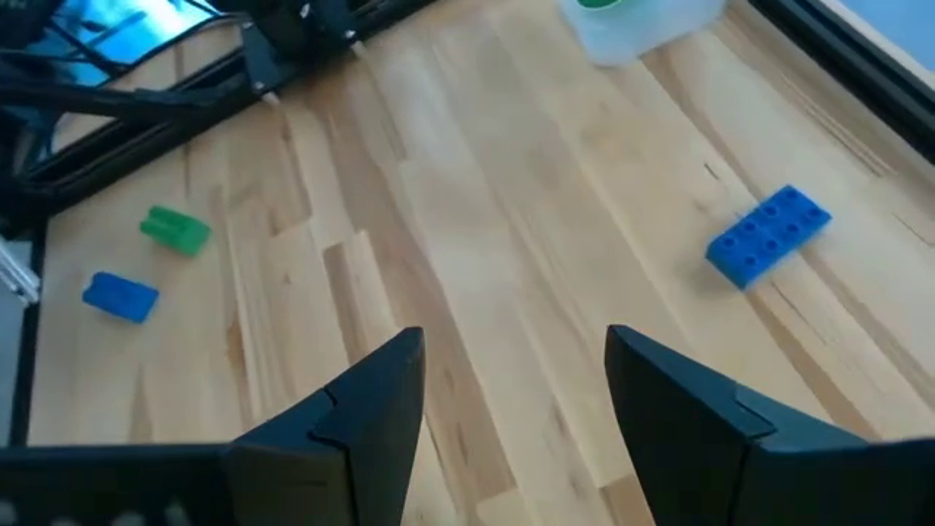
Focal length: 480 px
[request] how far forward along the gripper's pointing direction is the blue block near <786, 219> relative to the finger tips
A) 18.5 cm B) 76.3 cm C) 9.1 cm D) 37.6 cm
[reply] A
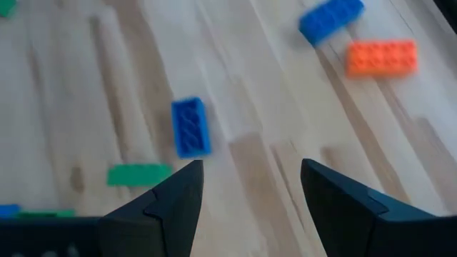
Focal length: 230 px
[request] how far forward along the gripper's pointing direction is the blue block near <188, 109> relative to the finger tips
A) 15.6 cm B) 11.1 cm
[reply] A
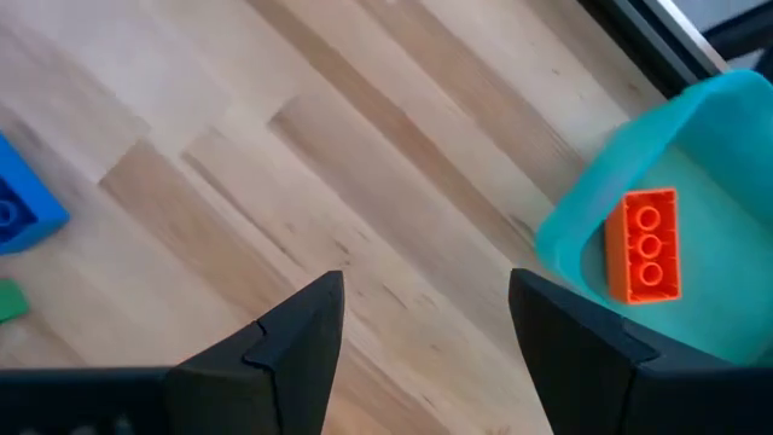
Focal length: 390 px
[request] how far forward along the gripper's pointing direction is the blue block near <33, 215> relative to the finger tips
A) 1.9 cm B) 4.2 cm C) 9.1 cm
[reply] C
